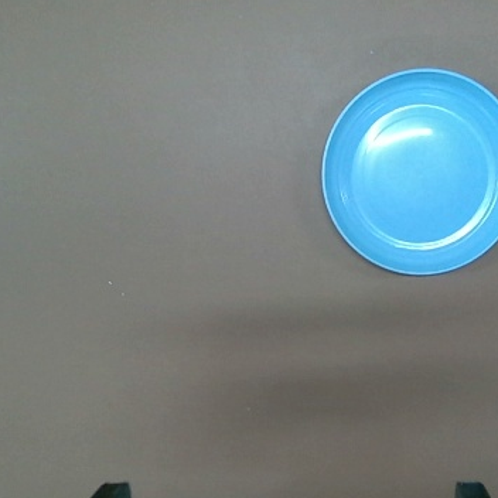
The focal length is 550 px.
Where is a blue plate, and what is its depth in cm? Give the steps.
Position in the image: (425, 169)
Endpoints: (423, 70), (423, 273)
Apparent span = 273 - 70 = 203 px
Physical span ≈ 19.6 cm
Distance = focal length · physical span / apparent span = 550 · 19.6 / 203 = 53.1 cm
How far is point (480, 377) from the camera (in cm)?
59.4
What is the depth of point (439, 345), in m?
0.589
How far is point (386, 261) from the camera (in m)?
0.554
